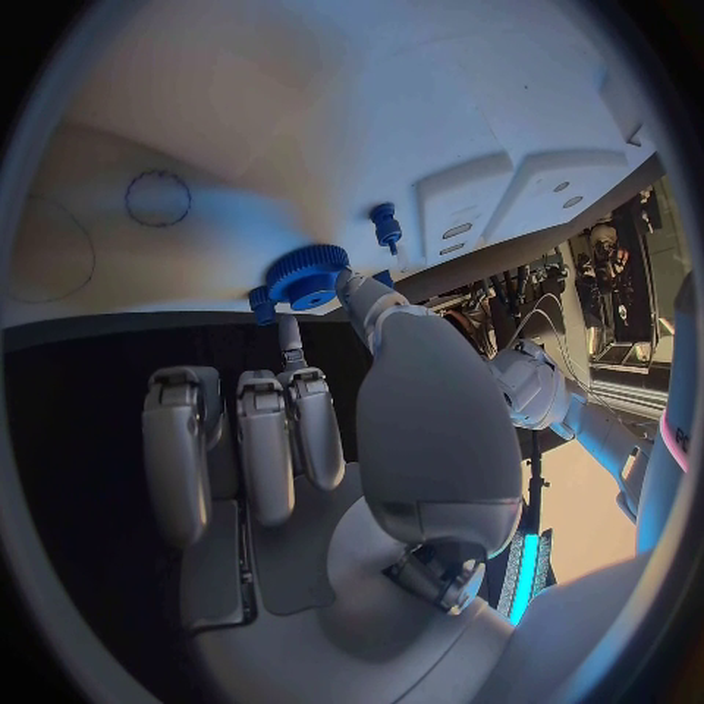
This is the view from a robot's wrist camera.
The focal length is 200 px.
I need to know which of point (320, 179) and point (430, 229) is farther from the camera. Reply in plain English.
Point (430, 229), it's more distant.

what is distance of the gear near (305, 276) to the camera
(Unit: centimetres) Reply in plain English.
Its depth is about 12.0 cm.

I want to know how far point (355, 247) is from the camera. (Unit: centimetres) Reply in plain English.
Estimated at 13.0 cm.

Distance of the gear near (305, 276) relative to point (430, 229)? (Unit: centimetres) Reply in plain English.
Close to 8.5 cm.

Measure the straight-line distance from point (468, 159) to point (496, 178). (Unit: centimetres) Reply in plain English.
About 1.9 cm.

Given point (295, 270) and point (468, 159), return the one closer to the camera. Reply in plain English.
Point (468, 159) is closer to the camera.

Report the depth value at point (267, 204). (Unit: centimetres) Reply in plain English.
Estimated at 6.7 cm.

